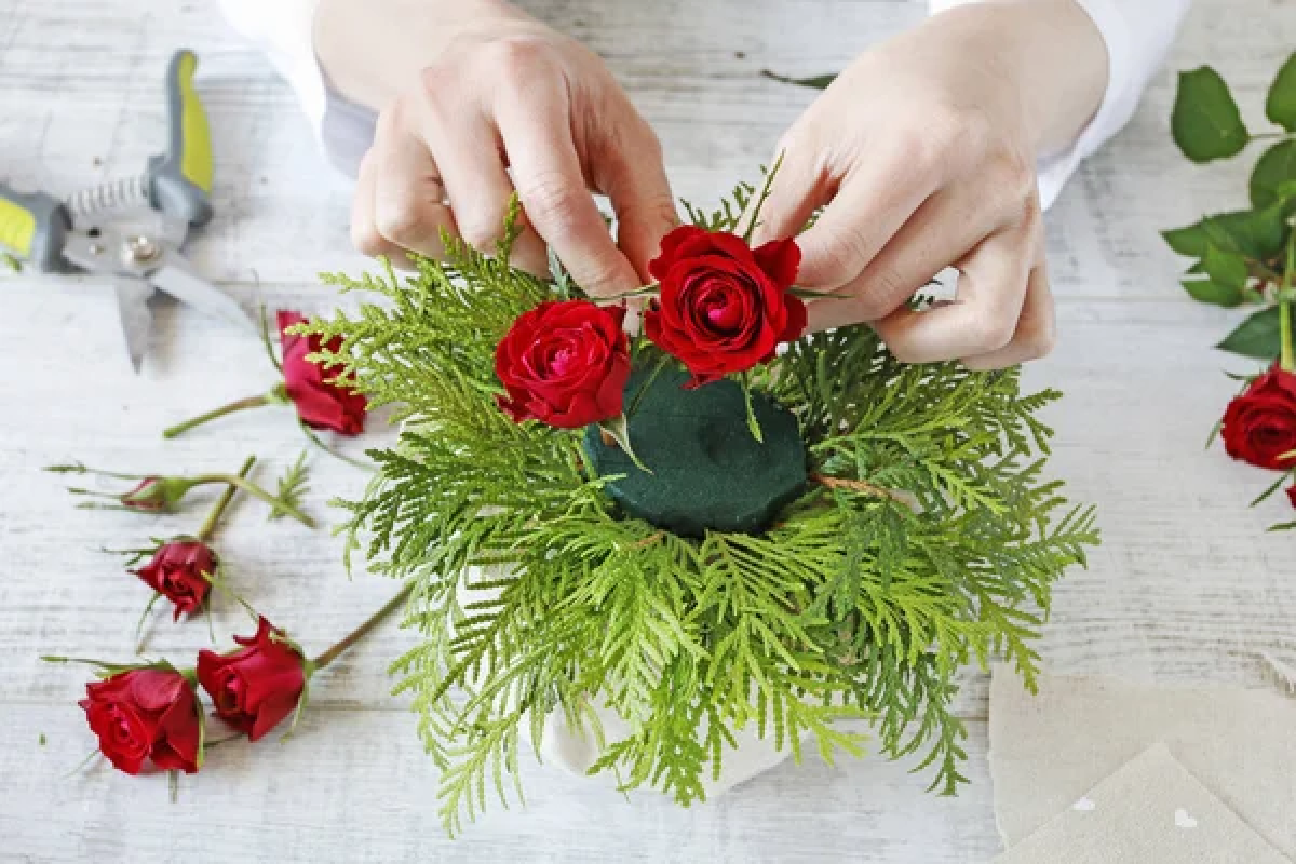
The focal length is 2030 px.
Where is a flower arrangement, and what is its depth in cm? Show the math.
Pixel: (685, 513)
Endpoints: (374, 454), (1055, 577)
Size in the image = √((1055 − 374)² + (577 − 454)²) = 692 px
Real size ≈ 26.4 cm
Distance from the camera = focal length × real size / size in the image = 2030 × 26.4 / 692 = 77.4 cm
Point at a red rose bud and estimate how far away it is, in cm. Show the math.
Pixel: (722, 301)
Endpoints: (646, 309), (798, 299)
Size in the image = √((798 − 646)² + (309 − 299)²) = 152 px
Real size ≈ 4.9 cm
Distance from the camera = focal length × real size / size in the image = 2030 × 4.9 / 152 = 65.4 cm
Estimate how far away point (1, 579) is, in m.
0.94
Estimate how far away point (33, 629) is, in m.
0.93
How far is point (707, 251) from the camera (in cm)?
65.8
